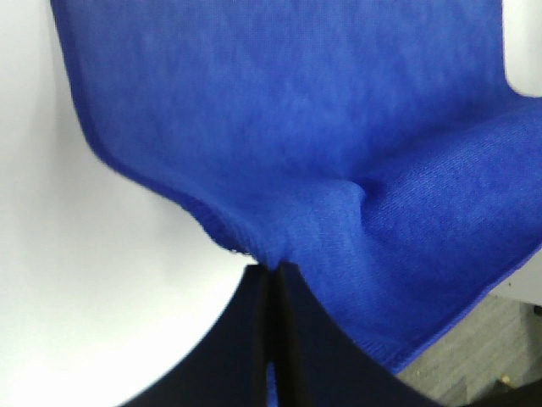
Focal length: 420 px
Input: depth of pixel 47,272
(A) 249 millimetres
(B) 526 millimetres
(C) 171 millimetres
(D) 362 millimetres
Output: (C)
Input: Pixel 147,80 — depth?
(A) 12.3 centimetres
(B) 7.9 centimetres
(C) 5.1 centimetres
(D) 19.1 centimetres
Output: (D)
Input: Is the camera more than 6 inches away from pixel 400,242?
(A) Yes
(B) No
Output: (A)
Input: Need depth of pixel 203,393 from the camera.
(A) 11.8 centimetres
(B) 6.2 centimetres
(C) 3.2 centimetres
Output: (B)
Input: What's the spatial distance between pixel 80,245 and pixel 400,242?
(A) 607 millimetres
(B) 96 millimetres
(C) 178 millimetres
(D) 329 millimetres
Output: (C)
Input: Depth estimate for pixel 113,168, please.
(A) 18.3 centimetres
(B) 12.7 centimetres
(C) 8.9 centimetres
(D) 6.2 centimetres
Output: (A)
